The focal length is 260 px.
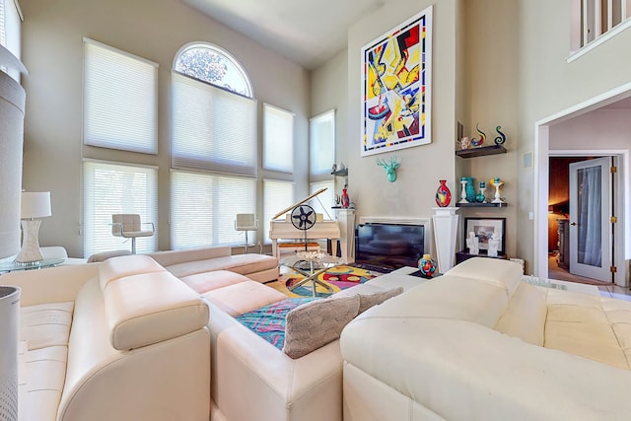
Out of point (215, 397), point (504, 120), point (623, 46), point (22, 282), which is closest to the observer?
point (215, 397)

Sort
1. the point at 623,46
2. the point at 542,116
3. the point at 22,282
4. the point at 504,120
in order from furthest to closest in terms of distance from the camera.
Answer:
the point at 504,120 → the point at 542,116 → the point at 623,46 → the point at 22,282

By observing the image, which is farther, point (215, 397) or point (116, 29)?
point (116, 29)

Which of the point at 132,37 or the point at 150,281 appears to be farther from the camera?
the point at 132,37

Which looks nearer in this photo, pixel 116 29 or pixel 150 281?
pixel 150 281

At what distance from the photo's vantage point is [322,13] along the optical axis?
16.1ft

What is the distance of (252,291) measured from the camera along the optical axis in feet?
7.17

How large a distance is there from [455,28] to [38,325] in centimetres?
554

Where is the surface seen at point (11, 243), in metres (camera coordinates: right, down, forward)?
(-0.56, 0.06, 0.48)

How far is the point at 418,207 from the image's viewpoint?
4301mm

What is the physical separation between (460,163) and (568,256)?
309cm

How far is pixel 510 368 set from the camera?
0.56 m

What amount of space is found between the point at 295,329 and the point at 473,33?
5392 millimetres

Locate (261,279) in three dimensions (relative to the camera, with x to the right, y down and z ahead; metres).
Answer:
(-0.74, 0.95, 3.57)

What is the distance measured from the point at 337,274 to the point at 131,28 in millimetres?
5345

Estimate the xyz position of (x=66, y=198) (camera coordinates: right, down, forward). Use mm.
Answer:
(-3623, -172, 3773)

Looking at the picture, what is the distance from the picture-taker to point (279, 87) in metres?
6.41

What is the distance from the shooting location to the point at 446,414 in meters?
0.60

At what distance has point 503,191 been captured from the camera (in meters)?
3.94

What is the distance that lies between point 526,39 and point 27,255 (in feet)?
21.3

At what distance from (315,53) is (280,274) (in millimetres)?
5296

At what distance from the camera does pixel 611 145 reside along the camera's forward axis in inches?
154

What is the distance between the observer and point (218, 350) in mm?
1163
